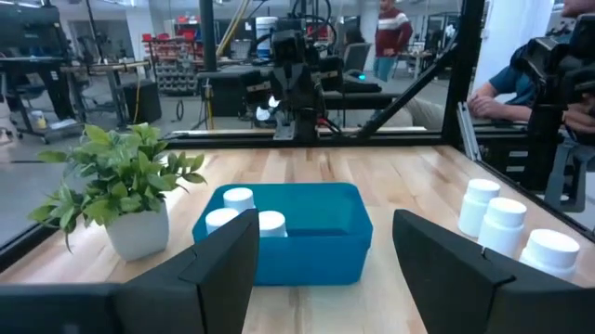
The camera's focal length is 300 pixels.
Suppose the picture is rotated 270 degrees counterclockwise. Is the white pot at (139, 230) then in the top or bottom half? Top.
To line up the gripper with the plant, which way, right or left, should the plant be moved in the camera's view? Right.
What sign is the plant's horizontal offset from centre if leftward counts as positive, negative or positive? Positive.
